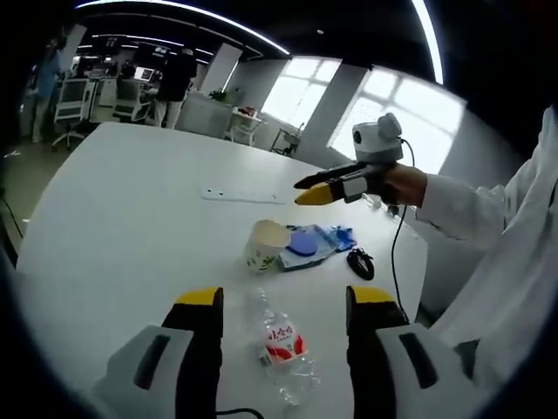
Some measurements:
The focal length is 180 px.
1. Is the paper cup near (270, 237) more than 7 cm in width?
no
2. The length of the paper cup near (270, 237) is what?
9.3 cm
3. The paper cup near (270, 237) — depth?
30.6 cm
